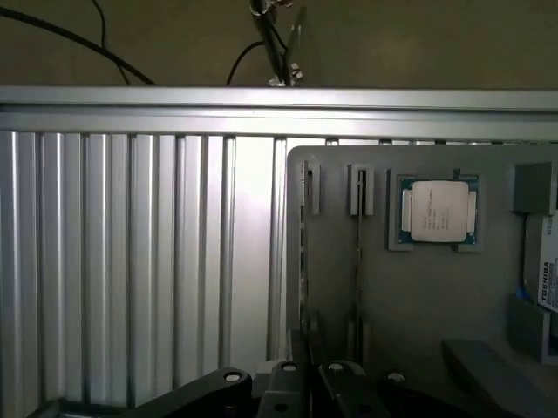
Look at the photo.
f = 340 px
In photo terms, if a rope tied to the square processor is pulled rightwards, does the square processor move away from the centre or toward the centre?
Answer: away from the centre
If the grey bracket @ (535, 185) were moved halfway toward the square processor, would it then be left of the square processor in the camera's view?
Answer: no
If a marble started at the grey bracket and rolled straight toward the right edge of the photo, would it cross the photo's centre line?
Answer: no
